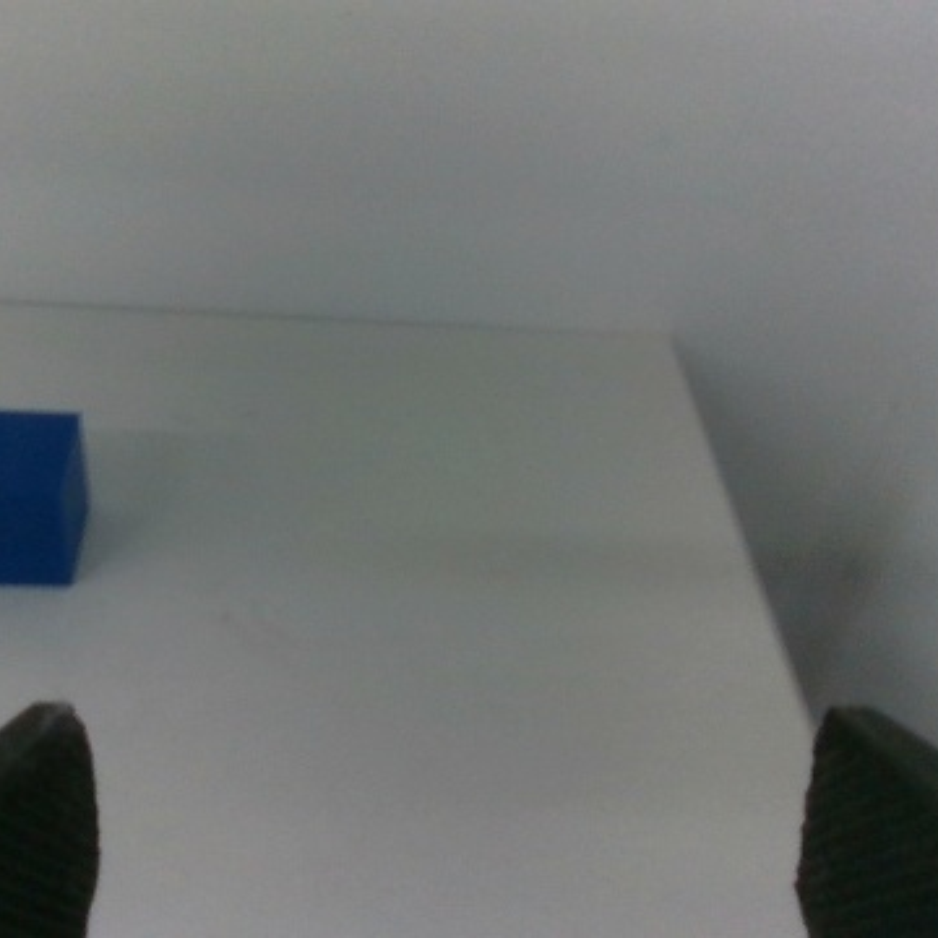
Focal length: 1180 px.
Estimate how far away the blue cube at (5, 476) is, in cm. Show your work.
Physical size: about 7.2 cm
Opposite edges: (2, 586), (7, 409)
Size in pixels = sqrt((7 - 2)^2 + (586 - 409)^2) = 177 px
Depth = focal length * physical size / size in pixels = 1180 * 7.2 / 177 = 48.0 cm
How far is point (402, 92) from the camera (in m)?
0.578
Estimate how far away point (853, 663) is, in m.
0.713
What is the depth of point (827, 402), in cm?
71.3
